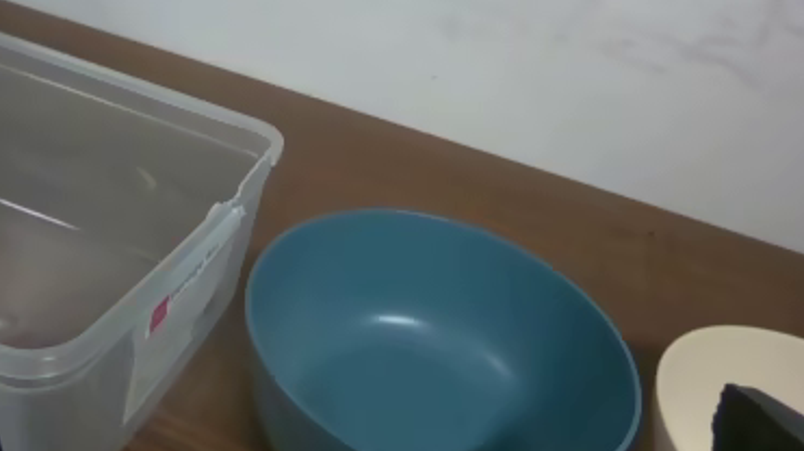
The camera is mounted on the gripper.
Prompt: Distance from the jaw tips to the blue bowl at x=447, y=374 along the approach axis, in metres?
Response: 0.21

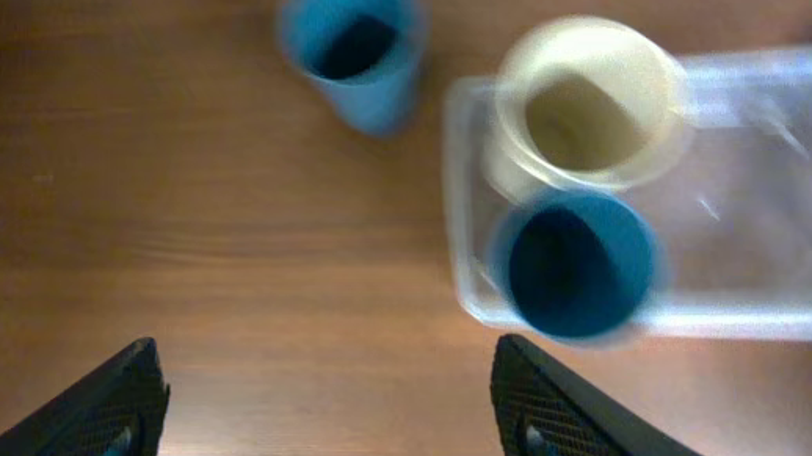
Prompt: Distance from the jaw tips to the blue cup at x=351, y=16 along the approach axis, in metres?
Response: 0.36

